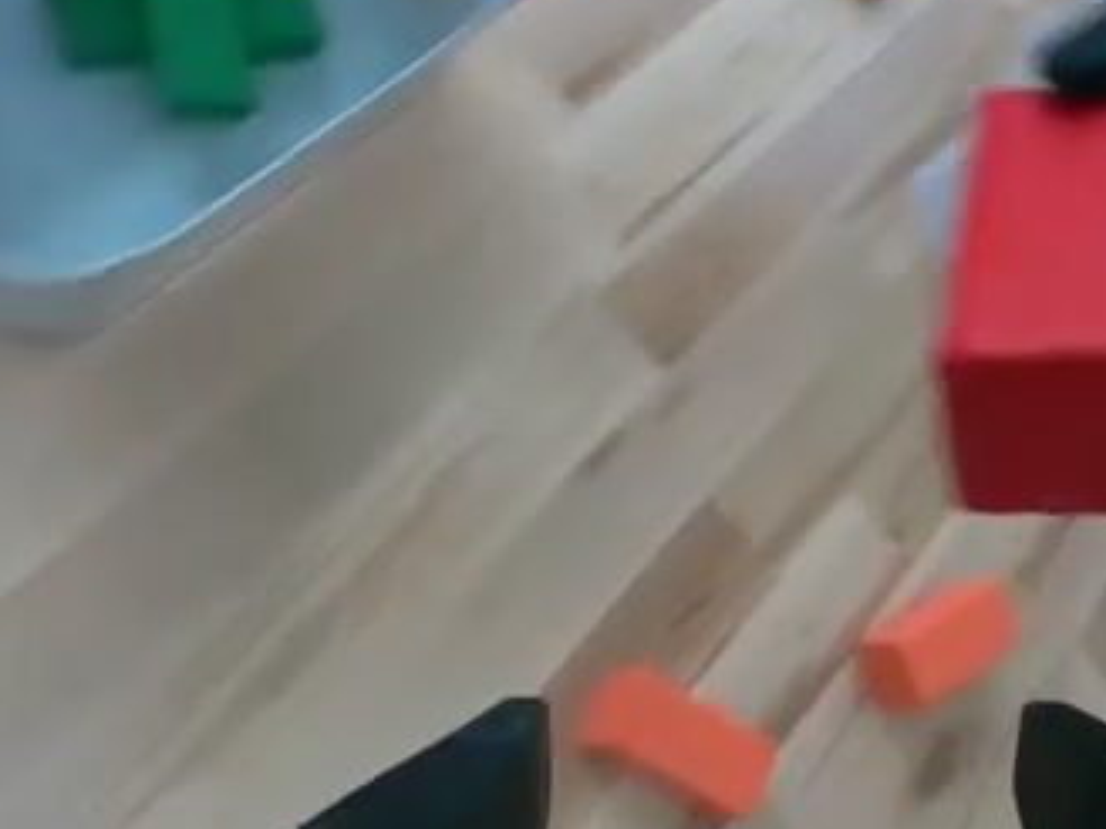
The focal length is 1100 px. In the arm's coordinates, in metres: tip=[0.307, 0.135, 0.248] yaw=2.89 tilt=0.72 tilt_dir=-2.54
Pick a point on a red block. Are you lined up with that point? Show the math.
Red block: at (1070, 298)
Spot straight below the gripper: (318, 755)
Offset right in the image ≈ 0.044 m
Offset up in the image ≈ 0.059 m
Image right, in the arm's axes = (cos(yaw), sin(yaw)) = (cos(2.89), sin(2.89)) = (-0.969, 0.249)
Image up, in the arm's axes = (-sin(yaw), cos(yaw)) = (-0.249, -0.969)
Move = offset right × image right + offset up × image up = 0.044 × (-0.969, 0.249) + 0.059 × (-0.249, -0.969) = (-0.057, -0.046) m
Goal = tip + move = (0.307, 0.135) + (-0.057, -0.046) = (0.250, 0.089) m
Distance to move = √((-0.057)² + (-0.046)²) = 0.073 m
Lined up (within 0.02 m)? 0.073 ≥ 0.02, so no
